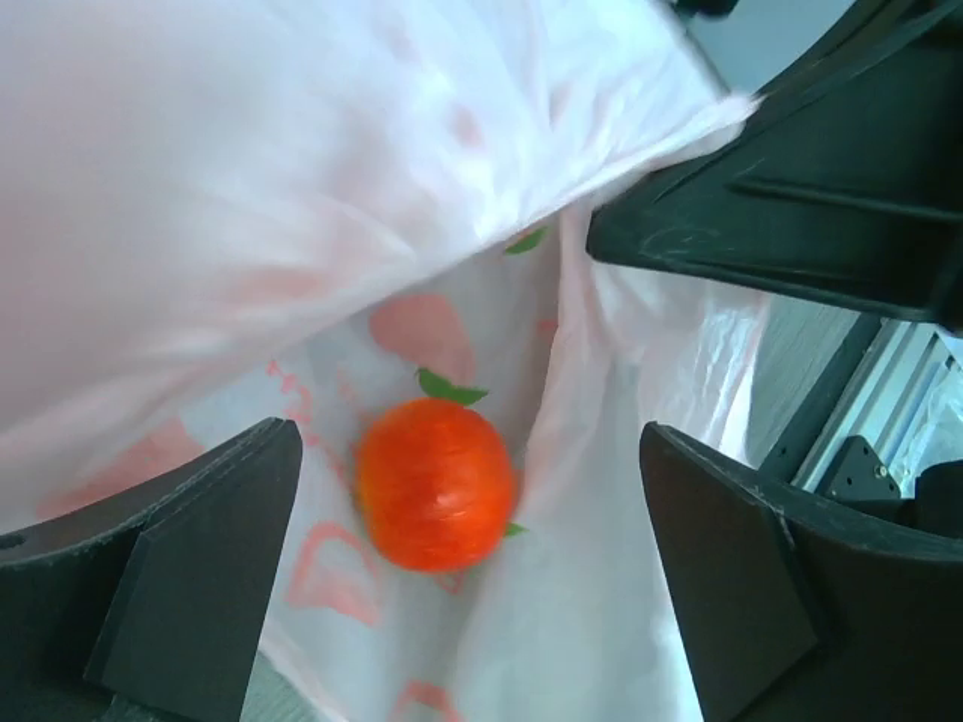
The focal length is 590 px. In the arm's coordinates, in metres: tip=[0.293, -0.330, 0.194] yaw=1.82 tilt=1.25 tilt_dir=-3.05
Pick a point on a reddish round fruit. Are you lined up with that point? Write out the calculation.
Reddish round fruit: pixel (437, 482)
Going straight down, the gripper lands at: (346, 494)
Gap right in the picture ≈ 0.030 m
Gap up in the picture ≈ 0.003 m
Picture right, in the arm's axes = (cos(yaw), sin(yaw)) = (cos(1.82), sin(1.82)) = (-0.247, 0.969)
Picture up, in the arm's axes = (-sin(yaw), cos(yaw)) = (-0.969, -0.247)
Move = gap right × picture right + gap up × picture up = 0.030 × (-0.247, 0.969) + 0.003 × (-0.969, -0.247) = (-0.010, 0.028) m
Target = tip + move = (0.293, -0.330) + (-0.010, 0.028) = (0.283, -0.302) m
Length of the move = √((-0.010)² + 0.028²) = 0.030 m
Lined up (within 0.02 m)? 0.030 ≥ 0.02, so no
